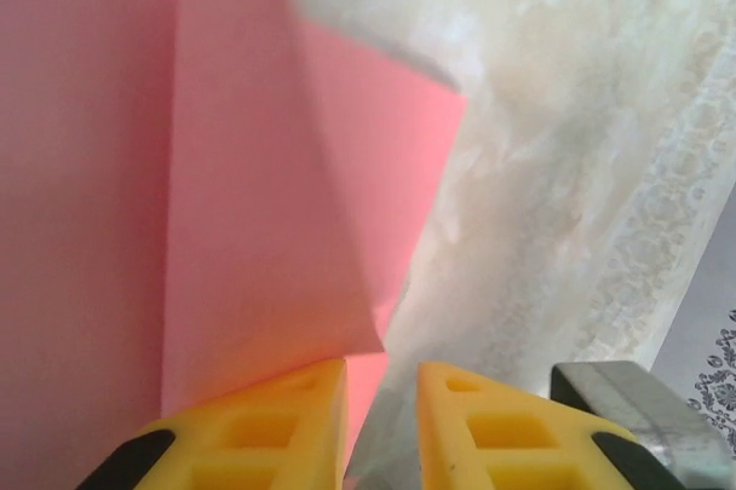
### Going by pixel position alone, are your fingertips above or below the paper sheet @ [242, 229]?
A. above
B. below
B.

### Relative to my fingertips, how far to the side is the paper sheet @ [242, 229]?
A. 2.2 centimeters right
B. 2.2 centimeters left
B.

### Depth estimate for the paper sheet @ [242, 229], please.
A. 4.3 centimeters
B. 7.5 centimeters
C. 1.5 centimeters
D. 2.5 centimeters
B.

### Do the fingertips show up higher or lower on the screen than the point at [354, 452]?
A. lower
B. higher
B.

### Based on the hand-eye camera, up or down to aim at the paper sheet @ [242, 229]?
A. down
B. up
B.

